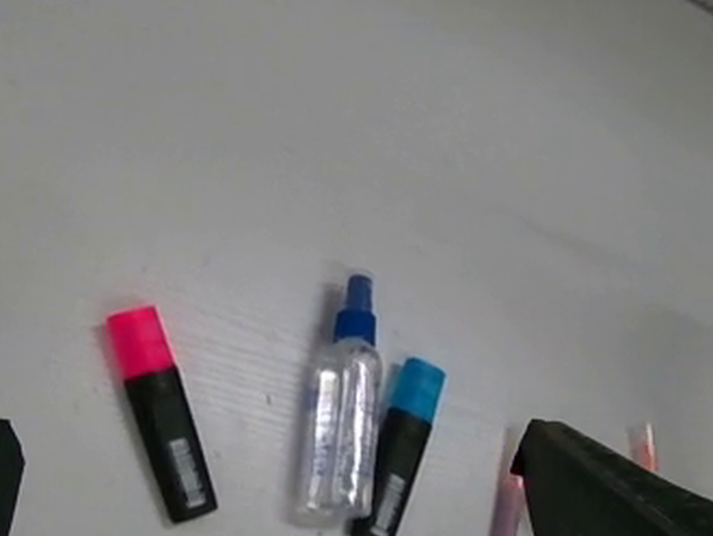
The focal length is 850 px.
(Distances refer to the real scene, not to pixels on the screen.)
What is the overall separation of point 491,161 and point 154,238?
23.3 centimetres

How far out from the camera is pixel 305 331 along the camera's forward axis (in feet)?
1.496

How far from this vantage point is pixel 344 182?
1.638 feet

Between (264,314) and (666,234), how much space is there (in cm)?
31.4

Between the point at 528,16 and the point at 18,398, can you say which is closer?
the point at 18,398

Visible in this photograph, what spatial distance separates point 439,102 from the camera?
0.553 m

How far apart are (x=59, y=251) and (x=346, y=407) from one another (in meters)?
0.163

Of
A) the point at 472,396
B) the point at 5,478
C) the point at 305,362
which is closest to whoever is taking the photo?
the point at 5,478

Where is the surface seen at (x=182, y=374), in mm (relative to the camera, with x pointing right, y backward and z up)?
(-87, -416, -54)

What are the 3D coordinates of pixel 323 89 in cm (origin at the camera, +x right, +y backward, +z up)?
(-2.1, -51.5, 10.5)

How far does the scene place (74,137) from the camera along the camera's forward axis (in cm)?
43.2

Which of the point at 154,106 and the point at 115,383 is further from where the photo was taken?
the point at 154,106

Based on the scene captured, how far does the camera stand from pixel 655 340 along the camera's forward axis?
57.2 centimetres

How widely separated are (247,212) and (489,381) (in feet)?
0.565

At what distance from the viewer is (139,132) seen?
45.0 cm

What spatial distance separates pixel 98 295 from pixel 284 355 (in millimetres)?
101

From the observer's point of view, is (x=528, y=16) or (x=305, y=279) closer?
(x=305, y=279)

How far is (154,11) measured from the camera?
479 mm

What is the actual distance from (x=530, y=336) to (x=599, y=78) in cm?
21.6

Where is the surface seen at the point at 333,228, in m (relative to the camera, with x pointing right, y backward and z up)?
(-0.014, -0.486, 0.022)

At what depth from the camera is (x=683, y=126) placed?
2.152 ft

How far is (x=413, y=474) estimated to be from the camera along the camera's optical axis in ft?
1.456

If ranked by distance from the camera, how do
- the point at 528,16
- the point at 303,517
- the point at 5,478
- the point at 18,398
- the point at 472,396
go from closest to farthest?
the point at 5,478, the point at 18,398, the point at 303,517, the point at 472,396, the point at 528,16
